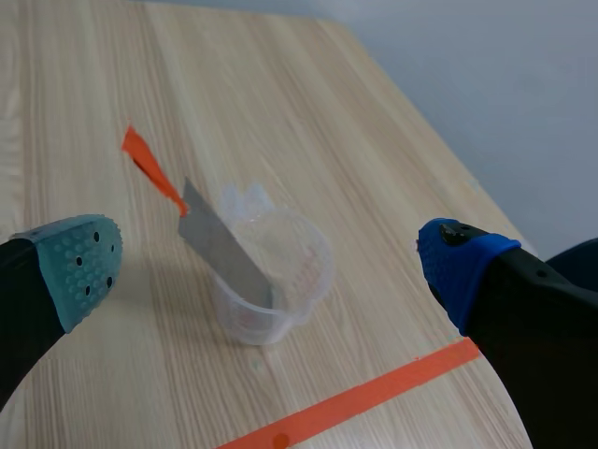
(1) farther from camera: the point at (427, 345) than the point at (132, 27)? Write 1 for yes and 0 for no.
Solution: 0
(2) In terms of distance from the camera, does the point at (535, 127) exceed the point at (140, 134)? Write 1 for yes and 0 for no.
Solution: 1
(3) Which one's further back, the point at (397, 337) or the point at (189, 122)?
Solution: The point at (189, 122).
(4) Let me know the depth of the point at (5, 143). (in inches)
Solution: ~14.0 inches.
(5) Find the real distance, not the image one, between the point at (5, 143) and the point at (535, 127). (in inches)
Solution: ~37.5 inches.
